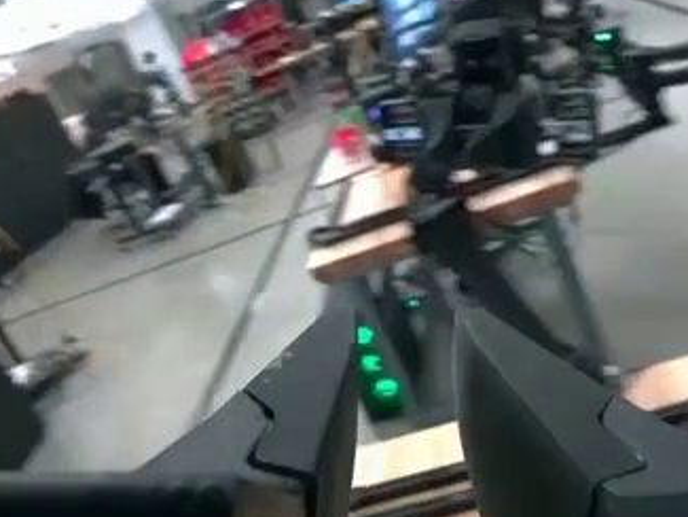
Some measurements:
Input: Is the spot at (261, 295) further away from the camera than the spot at (555, 380)? Write 1 for yes and 0 for no.
Output: 1
Input: Is the spot at (276, 310) further away from the camera than the spot at (153, 312)? Write 1 for yes and 0 for no.
Output: 0
Input: Is the spot at (576, 412) further away from the camera than the spot at (128, 206)? Write 1 for yes and 0 for no.
Output: 0
Input: How far is the spot at (276, 310) to the spot at (629, 166)?
Output: About 2.16 m.
Input: Depth reading at the spot at (629, 166)?
Output: About 3.77 m.
Input: How much distance lies between the spot at (153, 312) and the spot at (576, 412), point to point?
Output: About 4.99 m.
